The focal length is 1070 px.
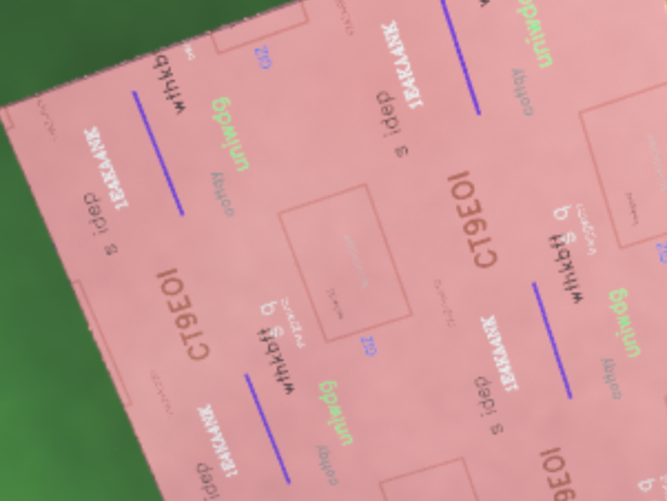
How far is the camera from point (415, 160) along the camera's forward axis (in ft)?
1.024

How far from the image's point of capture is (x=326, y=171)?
314 mm

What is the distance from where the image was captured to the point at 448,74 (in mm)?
305

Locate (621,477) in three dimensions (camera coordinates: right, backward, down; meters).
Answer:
(0.090, -0.335, 0.071)

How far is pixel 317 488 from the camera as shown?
34.2 centimetres

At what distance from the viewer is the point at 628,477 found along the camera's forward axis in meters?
0.335

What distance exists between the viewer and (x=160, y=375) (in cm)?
33.4

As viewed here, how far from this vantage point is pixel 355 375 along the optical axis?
331 millimetres

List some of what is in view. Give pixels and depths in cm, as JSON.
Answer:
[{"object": "box", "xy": [417, 280], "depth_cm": 32.2}]

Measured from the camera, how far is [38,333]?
0.395 m
